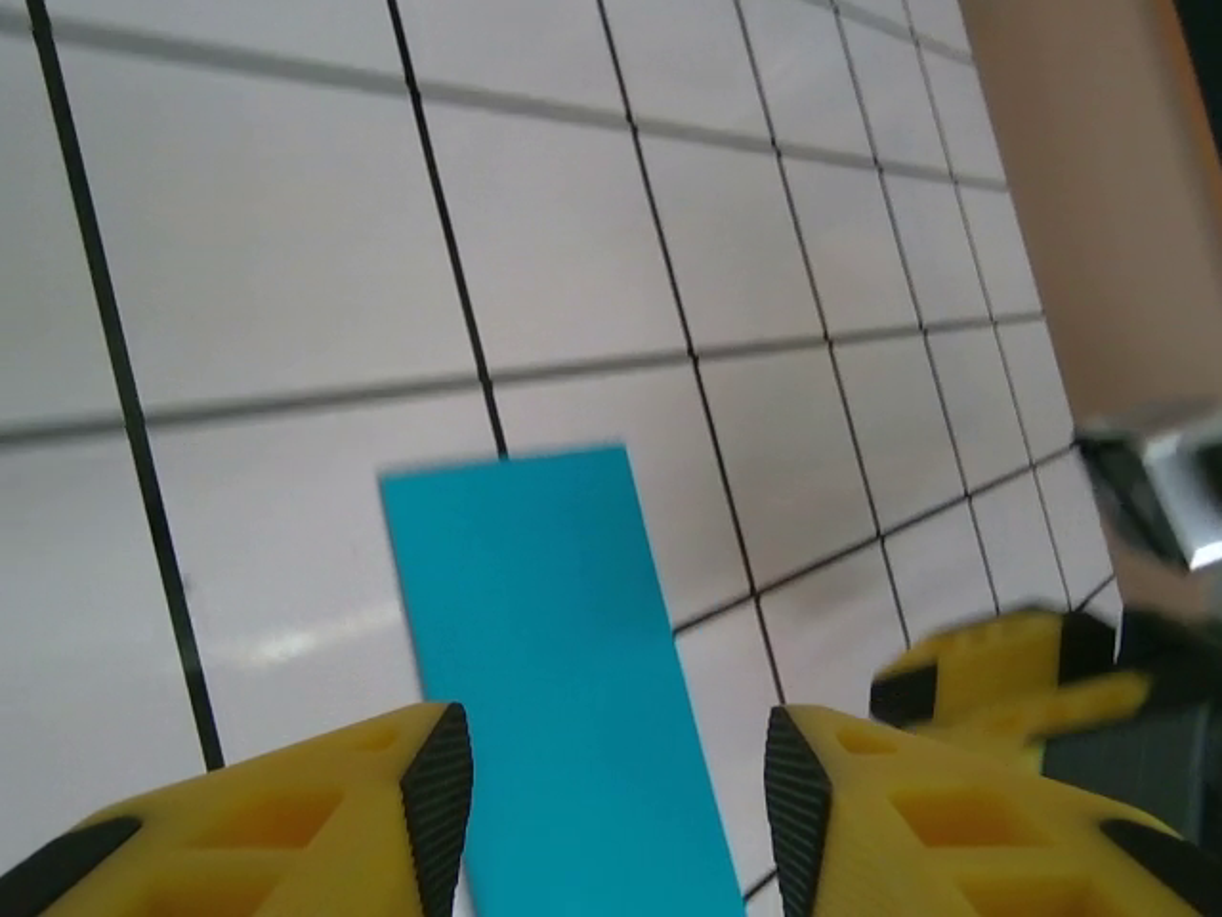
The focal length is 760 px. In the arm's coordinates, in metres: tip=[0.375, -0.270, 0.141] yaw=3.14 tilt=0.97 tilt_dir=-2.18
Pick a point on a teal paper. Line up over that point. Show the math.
Teal paper: at (537, 612)
Where the gripper would land: (290, 708)
Gap right in the picture ≈ 0.073 m
Gap up in the picture ≈ 0.028 m
Picture right, in the arm's axes = (cos(yaw), sin(yaw)) = (cos(3.14), sin(3.14)) = (-1.000, 0.002)
Picture up, in the arm's axes = (-sin(yaw), cos(yaw)) = (-0.002, -1.000)
Move = gap right × picture right + gap up × picture up = 0.073 × (-1.000, 0.002) + 0.028 × (-0.002, -1.000) = (-0.073, -0.028) m
Target = tip + move = (0.375, -0.270) + (-0.073, -0.028) = (0.302, -0.298) m
Distance to move = √((-0.073)² + (-0.028)²) = 0.078 m
Lined up already (within 0.02 m)? 0.078 ≥ 0.02, so no
